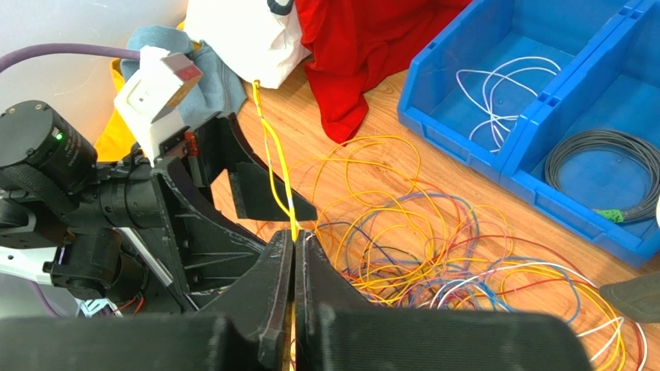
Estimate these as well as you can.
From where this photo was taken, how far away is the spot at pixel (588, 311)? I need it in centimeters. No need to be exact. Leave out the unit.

45

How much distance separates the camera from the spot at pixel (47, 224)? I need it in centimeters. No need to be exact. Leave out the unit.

32

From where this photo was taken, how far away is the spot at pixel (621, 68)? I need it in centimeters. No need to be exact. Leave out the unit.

54

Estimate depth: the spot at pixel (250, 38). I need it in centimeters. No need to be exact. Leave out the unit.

60

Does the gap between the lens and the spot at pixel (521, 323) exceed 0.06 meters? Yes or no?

No.

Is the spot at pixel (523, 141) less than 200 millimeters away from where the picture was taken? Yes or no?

No.

